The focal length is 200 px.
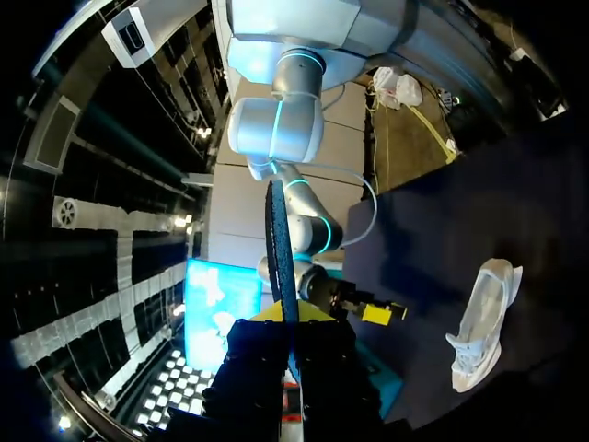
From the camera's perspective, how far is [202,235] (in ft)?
24.697

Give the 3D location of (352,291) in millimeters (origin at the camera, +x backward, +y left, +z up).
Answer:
(-345, -114, -126)

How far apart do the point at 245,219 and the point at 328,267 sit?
106.2cm

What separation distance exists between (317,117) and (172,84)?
726.3cm

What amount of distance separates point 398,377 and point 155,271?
25.497 feet

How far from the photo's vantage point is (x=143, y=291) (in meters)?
5.067

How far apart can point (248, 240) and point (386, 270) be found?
70.70 inches

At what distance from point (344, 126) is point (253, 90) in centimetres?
130.3

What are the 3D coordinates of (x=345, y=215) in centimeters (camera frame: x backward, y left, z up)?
(-235.6, -65.1, 12.9)

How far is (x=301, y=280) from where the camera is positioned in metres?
0.395

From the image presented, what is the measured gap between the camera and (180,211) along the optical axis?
7000mm

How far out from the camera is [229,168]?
207.9 centimetres

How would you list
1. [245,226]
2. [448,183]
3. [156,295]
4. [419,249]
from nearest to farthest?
[448,183]
[419,249]
[245,226]
[156,295]

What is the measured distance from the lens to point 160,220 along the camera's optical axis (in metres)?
5.898

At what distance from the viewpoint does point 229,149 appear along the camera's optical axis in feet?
6.733

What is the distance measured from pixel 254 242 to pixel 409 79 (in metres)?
2.456

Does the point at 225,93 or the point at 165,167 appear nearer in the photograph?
the point at 165,167

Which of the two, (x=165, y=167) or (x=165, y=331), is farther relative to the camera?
(x=165, y=331)

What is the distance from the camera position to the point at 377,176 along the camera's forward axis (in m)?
2.141

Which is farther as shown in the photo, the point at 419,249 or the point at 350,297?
the point at 419,249

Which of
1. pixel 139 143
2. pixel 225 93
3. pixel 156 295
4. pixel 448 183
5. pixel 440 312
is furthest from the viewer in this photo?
pixel 225 93

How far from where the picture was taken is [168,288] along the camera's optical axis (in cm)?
650.5

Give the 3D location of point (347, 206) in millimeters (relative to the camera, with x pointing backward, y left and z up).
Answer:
(-2347, -674, 232)
